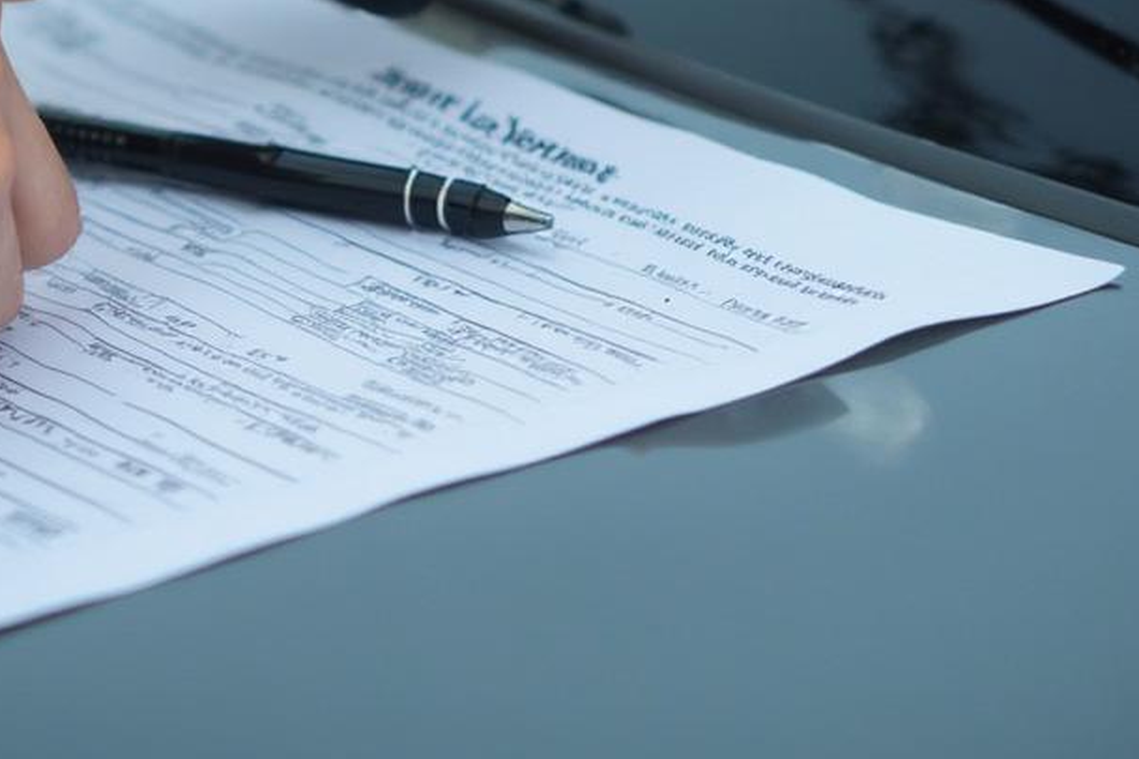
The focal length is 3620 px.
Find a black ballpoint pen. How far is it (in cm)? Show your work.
Location: (296, 180)
Edge pixels: (47, 133), (550, 225)
Apparent span = sqrt((550 - 47)^2 + (225 - 133)^2) = 511 px
True span: about 8.6 cm
Depth = focal length * true span / apparent span = 3620 * 8.6 / 511 = 60.9 cm
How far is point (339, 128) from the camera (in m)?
0.640
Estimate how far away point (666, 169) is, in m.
0.615
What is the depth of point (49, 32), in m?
0.682
